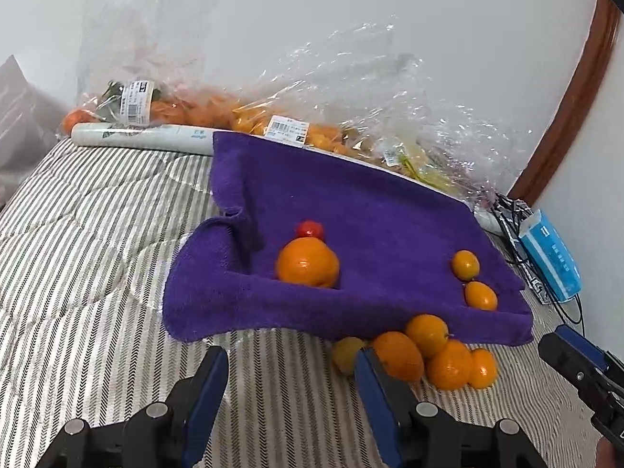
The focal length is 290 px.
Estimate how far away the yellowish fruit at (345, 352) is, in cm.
19.6
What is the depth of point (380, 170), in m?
0.339
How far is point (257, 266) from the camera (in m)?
0.225
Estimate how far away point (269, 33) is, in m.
0.290
